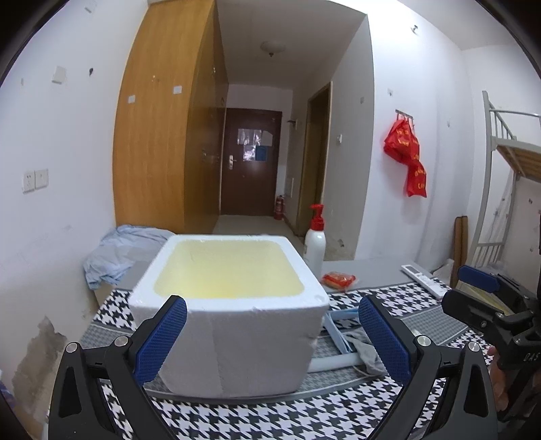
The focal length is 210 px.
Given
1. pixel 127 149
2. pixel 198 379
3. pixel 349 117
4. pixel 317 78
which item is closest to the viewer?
pixel 198 379

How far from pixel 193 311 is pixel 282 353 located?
0.320 ft

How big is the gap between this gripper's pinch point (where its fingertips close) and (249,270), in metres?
0.186

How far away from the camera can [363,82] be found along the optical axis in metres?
1.205

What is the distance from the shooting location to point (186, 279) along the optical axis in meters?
0.286

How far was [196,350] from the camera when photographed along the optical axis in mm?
159

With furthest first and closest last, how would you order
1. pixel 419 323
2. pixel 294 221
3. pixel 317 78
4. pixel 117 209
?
pixel 294 221 → pixel 317 78 → pixel 117 209 → pixel 419 323

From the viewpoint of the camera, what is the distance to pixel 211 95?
1761 mm

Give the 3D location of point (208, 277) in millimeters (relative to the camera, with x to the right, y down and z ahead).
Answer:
(-97, 64, 305)

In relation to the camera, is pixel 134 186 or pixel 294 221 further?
pixel 294 221

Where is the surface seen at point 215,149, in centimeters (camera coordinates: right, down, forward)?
(-78.4, -118.6, 262.8)

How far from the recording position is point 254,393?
204 millimetres

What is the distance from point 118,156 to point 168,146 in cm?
41.3

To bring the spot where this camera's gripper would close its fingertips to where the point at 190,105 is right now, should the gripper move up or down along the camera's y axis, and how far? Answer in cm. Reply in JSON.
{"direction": "up", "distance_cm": 90.2}

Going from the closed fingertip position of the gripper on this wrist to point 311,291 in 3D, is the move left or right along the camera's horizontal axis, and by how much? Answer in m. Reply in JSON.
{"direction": "right", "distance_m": 0.037}

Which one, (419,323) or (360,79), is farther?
(360,79)

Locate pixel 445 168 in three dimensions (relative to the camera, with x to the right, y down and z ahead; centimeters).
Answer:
(163.7, -63.6, 137.7)

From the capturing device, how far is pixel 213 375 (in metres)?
0.177

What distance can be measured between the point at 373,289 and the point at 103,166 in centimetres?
160.3

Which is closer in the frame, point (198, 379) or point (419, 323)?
point (198, 379)

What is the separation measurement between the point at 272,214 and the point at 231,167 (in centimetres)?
119.2

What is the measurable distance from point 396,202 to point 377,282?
1.197m

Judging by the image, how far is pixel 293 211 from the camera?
323.6 cm

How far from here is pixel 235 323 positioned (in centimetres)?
15.5

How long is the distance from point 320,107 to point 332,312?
2.790 meters

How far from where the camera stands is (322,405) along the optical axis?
0.198 m

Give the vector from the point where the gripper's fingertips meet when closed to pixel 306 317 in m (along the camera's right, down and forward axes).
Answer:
(0.030, 0.036, 0.038)
